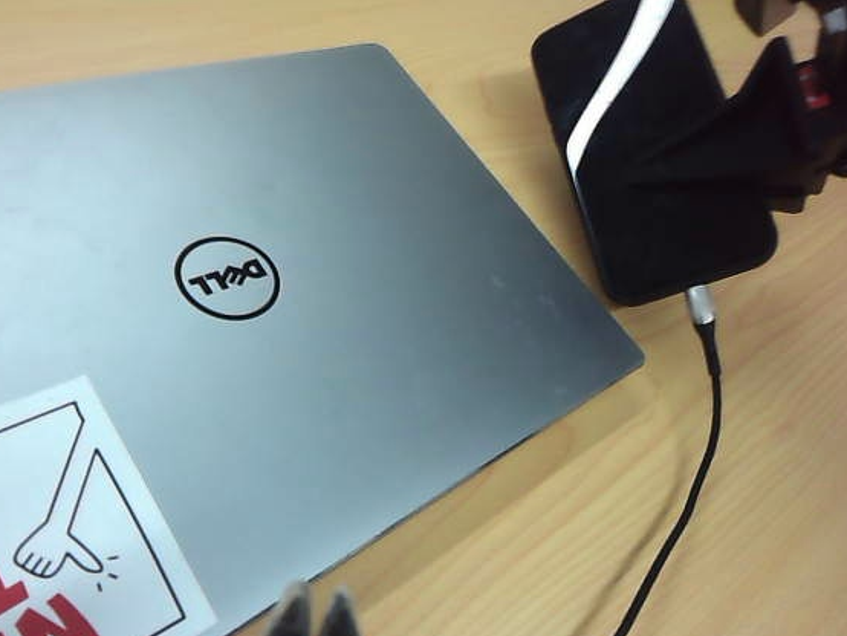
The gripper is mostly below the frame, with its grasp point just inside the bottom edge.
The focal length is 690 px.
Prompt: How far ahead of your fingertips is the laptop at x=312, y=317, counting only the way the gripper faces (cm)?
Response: 18.0

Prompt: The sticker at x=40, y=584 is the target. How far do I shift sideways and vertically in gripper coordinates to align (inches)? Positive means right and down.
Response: -3.4, 2.9

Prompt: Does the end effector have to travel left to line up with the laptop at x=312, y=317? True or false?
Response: True

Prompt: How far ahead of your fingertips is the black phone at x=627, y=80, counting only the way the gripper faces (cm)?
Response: 32.0

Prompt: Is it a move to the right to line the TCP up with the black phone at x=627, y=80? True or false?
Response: True

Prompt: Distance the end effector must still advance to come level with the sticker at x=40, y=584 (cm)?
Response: 7.1

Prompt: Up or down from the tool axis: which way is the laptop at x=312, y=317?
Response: down

